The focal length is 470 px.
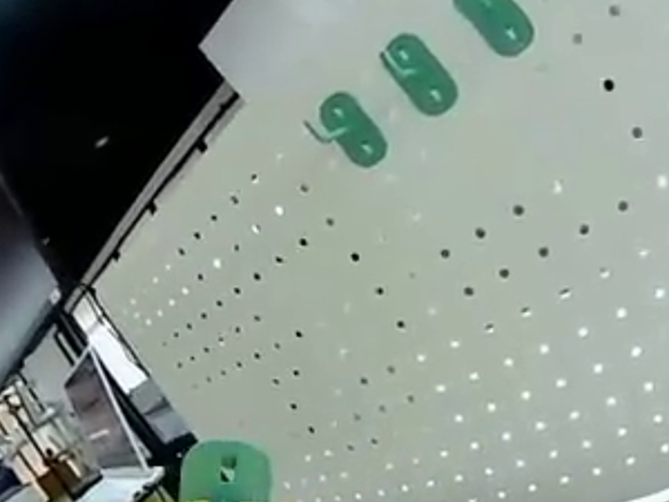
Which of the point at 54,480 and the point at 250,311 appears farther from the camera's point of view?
the point at 54,480

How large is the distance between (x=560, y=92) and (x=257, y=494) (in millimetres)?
213

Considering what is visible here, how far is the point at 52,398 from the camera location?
163.16 inches

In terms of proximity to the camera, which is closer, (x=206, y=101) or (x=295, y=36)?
(x=295, y=36)

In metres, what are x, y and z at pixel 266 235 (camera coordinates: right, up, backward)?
(-0.046, 0.011, -0.317)

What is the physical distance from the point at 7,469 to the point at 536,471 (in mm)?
5140

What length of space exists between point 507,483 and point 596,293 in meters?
0.155

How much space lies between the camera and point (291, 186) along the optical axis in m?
0.293

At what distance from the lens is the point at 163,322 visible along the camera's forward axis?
409mm

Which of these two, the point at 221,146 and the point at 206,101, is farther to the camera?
the point at 206,101

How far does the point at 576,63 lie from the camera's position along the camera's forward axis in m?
0.194

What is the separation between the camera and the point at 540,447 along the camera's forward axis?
0.274 metres

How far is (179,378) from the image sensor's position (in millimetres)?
434

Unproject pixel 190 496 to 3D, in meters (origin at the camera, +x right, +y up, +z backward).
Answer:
(-0.037, -0.068, -0.113)

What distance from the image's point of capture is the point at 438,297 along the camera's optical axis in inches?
10.84

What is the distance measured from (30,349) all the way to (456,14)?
0.778m

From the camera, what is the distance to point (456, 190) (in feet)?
0.812
